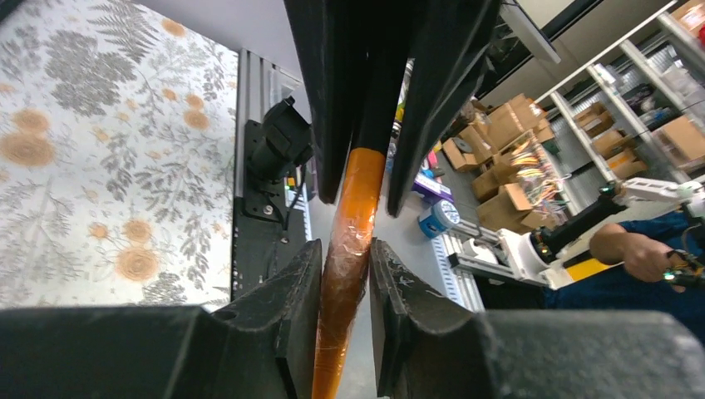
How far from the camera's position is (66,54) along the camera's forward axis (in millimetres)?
483

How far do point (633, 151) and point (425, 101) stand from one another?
4.019 metres

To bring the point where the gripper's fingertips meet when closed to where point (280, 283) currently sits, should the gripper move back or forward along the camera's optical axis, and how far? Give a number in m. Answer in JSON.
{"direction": "back", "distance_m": 0.053}

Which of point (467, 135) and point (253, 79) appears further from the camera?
point (467, 135)

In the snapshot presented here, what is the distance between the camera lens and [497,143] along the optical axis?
11.537 ft

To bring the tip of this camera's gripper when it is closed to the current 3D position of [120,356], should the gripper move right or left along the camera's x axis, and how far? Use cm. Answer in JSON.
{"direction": "left", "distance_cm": 1.9}

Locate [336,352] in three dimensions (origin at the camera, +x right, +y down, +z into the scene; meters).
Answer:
(-0.006, 0.053, 0.127)

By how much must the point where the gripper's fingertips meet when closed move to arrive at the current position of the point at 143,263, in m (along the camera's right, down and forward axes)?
(-0.239, 0.050, 0.257)

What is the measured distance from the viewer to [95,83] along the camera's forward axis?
487 mm

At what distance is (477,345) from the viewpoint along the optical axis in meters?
0.035

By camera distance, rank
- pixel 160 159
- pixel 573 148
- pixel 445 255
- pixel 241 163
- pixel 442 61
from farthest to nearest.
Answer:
pixel 573 148 > pixel 445 255 > pixel 241 163 > pixel 160 159 > pixel 442 61

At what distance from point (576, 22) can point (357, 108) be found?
467.6 cm

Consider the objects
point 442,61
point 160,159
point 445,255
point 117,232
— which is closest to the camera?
point 442,61

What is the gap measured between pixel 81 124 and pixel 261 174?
0.781 feet

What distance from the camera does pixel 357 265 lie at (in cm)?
13.1

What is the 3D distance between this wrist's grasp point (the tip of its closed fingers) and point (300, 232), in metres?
0.440

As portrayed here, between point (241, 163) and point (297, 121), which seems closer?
point (297, 121)

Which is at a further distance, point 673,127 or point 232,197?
point 673,127

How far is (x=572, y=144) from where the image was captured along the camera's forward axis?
370.7cm

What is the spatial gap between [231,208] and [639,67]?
4.208 m

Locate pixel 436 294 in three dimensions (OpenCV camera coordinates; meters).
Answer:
(0.021, 0.023, 0.089)

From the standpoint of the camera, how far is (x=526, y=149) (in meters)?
3.359

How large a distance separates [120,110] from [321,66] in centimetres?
49.0

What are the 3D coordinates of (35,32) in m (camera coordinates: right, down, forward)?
(-0.424, -0.228, 0.471)

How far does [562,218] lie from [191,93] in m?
3.237

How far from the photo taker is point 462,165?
333.8 centimetres

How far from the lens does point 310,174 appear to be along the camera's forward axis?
671 millimetres
